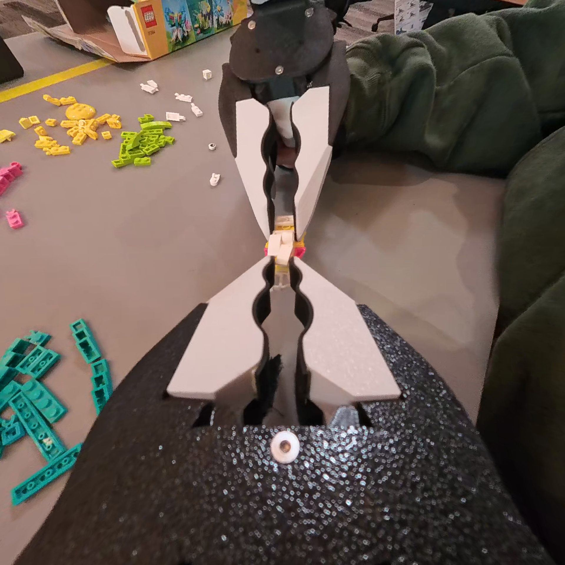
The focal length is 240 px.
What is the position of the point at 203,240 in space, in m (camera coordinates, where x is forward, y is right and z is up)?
(0.209, -0.070, 0.037)

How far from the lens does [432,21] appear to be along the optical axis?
1.302 metres

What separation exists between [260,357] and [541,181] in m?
0.262

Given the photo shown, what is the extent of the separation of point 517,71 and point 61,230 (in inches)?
16.76

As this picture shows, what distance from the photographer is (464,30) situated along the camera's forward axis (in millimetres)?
228

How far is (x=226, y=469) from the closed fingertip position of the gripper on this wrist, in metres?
0.118

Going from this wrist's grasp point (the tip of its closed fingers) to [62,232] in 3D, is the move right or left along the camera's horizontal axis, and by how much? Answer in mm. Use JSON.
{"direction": "left", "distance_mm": 189}

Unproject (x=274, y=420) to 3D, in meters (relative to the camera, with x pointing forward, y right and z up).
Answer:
(0.146, -0.005, -0.085)

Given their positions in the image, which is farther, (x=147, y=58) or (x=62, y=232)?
(x=147, y=58)

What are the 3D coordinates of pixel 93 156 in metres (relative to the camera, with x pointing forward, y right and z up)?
(0.253, -0.202, 0.134)

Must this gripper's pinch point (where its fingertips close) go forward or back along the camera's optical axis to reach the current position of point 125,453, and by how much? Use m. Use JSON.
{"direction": "back", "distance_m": 0.100}

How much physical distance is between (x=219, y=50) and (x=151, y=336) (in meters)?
0.495

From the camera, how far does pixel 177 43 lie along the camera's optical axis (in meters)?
0.387

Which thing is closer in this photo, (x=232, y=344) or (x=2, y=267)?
(x=232, y=344)

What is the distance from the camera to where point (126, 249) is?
0.199 meters

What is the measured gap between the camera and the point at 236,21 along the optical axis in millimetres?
462

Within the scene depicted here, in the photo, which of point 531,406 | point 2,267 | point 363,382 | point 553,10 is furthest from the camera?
point 553,10

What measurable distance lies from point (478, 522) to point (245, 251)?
0.629 ft

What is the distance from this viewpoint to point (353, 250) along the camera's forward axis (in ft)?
0.705

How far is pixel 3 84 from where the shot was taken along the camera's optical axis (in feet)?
1.014

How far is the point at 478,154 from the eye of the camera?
25.5cm

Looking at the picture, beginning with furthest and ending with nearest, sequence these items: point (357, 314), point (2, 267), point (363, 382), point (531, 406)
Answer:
point (2, 267)
point (531, 406)
point (357, 314)
point (363, 382)

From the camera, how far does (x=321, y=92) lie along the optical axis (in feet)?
0.517

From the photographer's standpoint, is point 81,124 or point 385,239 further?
point 81,124

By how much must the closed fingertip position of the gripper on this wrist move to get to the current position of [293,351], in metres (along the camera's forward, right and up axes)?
(0.015, 0.007, -0.064)

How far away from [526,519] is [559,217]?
0.643ft
